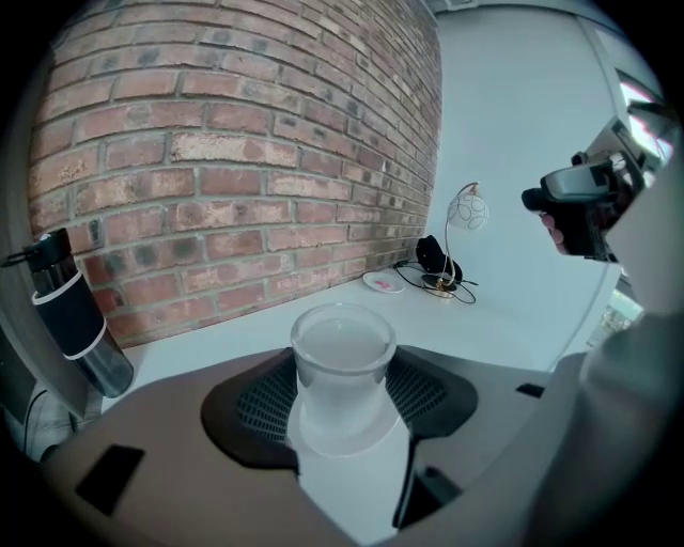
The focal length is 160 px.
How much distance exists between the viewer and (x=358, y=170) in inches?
16.18

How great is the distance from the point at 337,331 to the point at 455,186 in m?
1.03

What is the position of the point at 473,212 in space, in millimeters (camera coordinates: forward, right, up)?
(375, 383, 172)

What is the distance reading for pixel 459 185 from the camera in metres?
0.71

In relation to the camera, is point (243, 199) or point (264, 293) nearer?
point (243, 199)

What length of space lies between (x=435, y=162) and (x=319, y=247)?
2.833 ft

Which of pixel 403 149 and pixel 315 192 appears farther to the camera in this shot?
pixel 403 149

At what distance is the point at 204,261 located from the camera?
0.801 feet

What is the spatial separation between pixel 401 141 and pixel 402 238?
0.42 m

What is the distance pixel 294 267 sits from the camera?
1.281 feet

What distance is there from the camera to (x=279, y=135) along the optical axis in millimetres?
245

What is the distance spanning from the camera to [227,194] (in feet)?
0.77

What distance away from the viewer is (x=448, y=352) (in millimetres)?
306

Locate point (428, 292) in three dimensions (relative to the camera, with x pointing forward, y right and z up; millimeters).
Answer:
(559, 322, -78)

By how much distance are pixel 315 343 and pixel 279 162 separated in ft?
1.09

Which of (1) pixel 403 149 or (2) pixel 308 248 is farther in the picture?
(1) pixel 403 149

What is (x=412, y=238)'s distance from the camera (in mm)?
818
